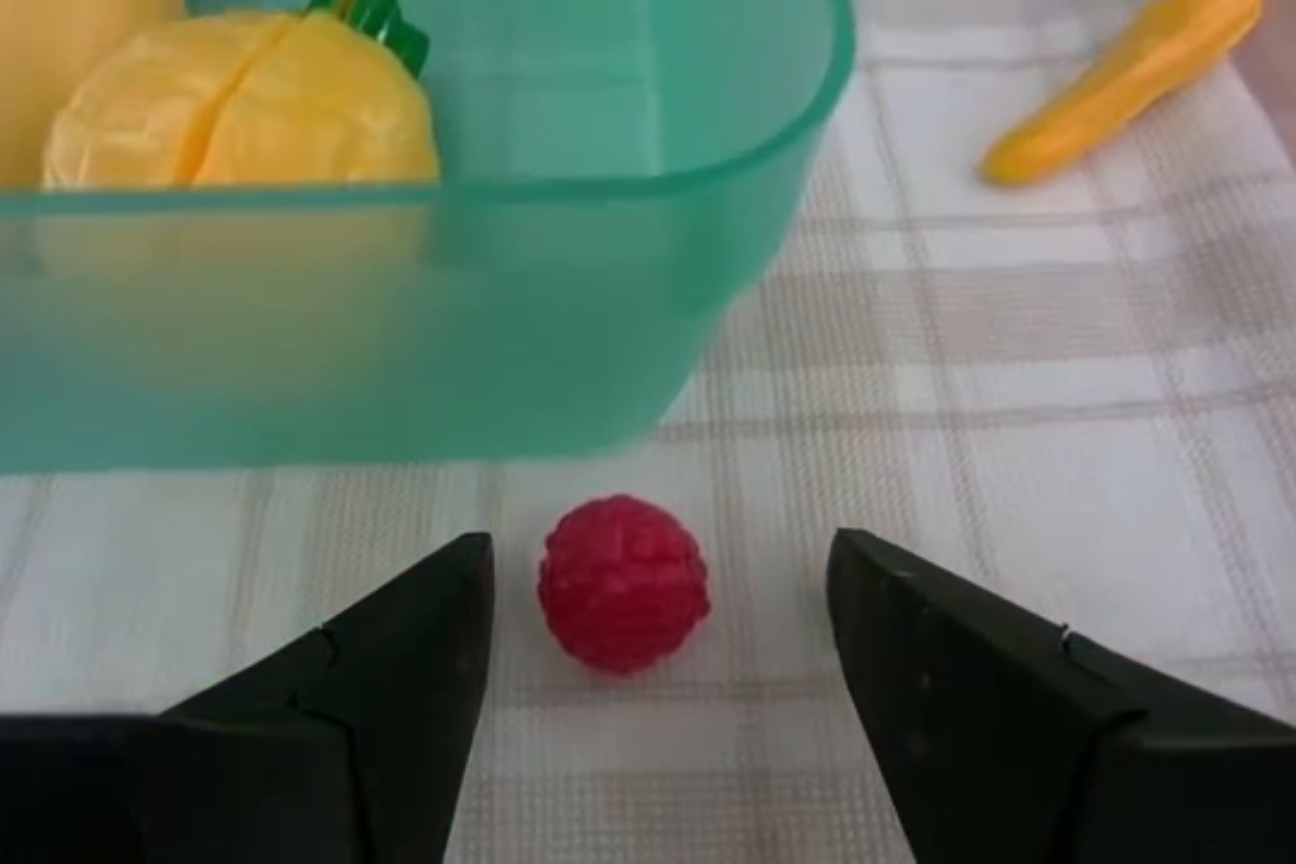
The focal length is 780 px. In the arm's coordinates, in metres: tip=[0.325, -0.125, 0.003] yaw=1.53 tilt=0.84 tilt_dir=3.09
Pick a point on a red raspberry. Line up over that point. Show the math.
Red raspberry: at (622, 584)
Spot straight below the gripper: (647, 576)
Offset right in the picture ≈ -0.004 m
Offset up in the picture ≈ -0.005 m
Picture right, in the arm's axes = (cos(yaw), sin(yaw)) = (cos(1.53), sin(1.53)) = (0.041, 0.999)
Picture up, in the arm's axes = (-sin(yaw), cos(yaw)) = (-0.999, 0.041)
Move = offset right × picture right + offset up × picture up = -0.004 × (0.041, 0.999) + (-0.005) × (-0.999, 0.041) = (0.005, -0.004) m
Goal = tip + move = (0.325, -0.125) + (0.005, -0.004) = (0.330, -0.129) m
Distance to move = √(0.005² + (-0.004)²) = 0.006 m
Lined up before the move (within 0.02 m)? 0.006 < 0.02, so yes
